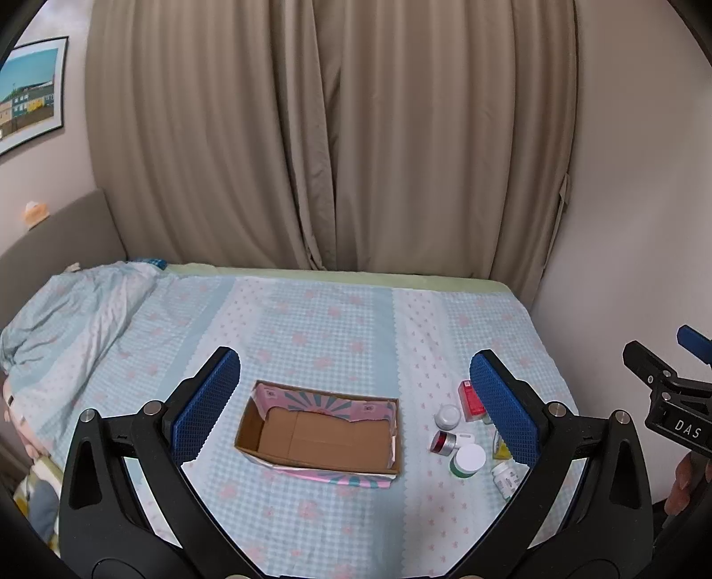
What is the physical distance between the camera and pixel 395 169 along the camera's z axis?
2.766ft

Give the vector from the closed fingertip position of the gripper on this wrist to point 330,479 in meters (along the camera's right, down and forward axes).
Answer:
(-0.051, 0.365, 0.295)

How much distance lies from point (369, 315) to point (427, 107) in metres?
0.694

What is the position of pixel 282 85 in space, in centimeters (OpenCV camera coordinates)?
(-24.5, -62.7, 72.6)

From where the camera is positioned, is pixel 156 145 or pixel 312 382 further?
pixel 156 145

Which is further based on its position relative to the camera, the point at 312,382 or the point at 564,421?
the point at 312,382

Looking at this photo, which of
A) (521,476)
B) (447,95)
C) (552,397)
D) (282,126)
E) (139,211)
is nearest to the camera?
(521,476)

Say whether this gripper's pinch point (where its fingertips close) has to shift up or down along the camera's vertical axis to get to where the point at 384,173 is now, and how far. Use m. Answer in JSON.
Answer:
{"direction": "up", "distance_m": 0.375}

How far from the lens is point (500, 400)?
0.081m

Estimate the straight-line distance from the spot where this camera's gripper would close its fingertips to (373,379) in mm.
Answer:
575

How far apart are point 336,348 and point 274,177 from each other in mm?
606

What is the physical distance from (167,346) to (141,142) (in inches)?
33.74

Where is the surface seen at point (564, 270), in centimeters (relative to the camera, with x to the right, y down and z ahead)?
(76.5, -1.8, 80.3)

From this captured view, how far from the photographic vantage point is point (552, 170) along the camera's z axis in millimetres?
752

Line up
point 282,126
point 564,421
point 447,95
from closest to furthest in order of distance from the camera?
1. point 564,421
2. point 447,95
3. point 282,126

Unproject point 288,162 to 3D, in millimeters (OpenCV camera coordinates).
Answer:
(-239, -391, 878)

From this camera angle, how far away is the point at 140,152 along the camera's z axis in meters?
0.810

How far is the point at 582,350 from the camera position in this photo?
25.79 inches

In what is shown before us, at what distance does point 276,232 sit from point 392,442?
2.791 ft

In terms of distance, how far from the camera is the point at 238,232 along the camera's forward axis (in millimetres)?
1002

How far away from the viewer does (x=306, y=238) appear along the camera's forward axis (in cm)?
101.3

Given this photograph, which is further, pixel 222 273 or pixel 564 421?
pixel 222 273

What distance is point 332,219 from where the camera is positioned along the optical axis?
1042mm

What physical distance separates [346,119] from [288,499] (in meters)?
1.039

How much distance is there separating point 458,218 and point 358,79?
23.21 inches

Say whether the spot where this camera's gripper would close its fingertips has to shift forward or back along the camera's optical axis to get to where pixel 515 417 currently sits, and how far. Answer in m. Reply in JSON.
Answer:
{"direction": "back", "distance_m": 0.061}

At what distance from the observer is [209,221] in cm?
101.4
